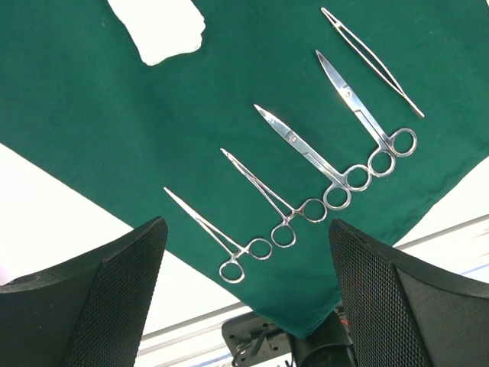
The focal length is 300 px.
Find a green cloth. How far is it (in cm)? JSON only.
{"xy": [119, 128], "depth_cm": 25.2}
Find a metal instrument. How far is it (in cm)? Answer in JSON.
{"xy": [209, 228], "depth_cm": 29.4}
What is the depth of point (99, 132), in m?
0.251
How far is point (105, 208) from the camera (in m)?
0.276
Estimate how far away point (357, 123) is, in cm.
27.2
